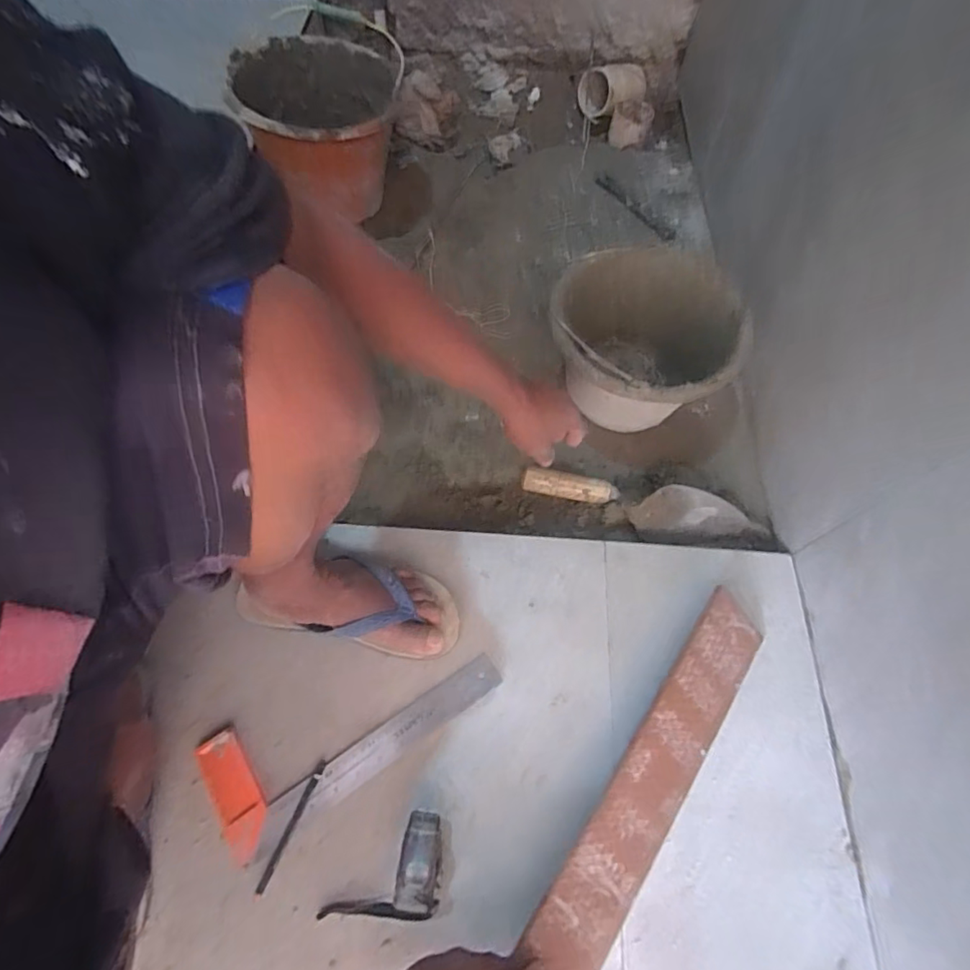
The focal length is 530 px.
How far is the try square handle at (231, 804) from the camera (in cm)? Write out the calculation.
Opposite edges: (210, 734), (254, 855)
True span across the view ≈ 13.0 cm
Apparent span = √((254 - 210)² + (855 - 734)²) = 129 px
Distance from the camera = focal length · true span / apparent span = 530 · 13.0 / 129 = 53.4 cm
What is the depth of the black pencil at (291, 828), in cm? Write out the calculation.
Opposite edges: (323, 760), (258, 896)
True span across the view ≈ 14.8 cm
Apparent span = √((323 - 258)² + (896 - 760)²) = 151 px
Distance from the camera = focal length · true span / apparent span = 530 · 14.8 / 151 = 51.9 cm
